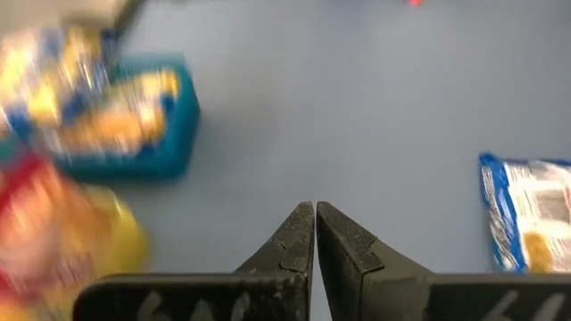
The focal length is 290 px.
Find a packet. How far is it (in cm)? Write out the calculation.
Pixel: (121, 126)
Opposite edges: (60, 154), (178, 90)
Span in the image = sqrt((178 - 60)^2 + (154 - 90)^2) = 134 px
Actual span: about 12.3 cm
Depth = focal length * actual span / span in the image = 290 * 12.3 / 134 = 26.6 cm
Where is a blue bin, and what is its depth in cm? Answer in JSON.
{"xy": [159, 163], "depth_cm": 27.1}
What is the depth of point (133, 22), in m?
0.46
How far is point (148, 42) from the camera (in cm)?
43.4
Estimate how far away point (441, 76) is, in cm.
34.4
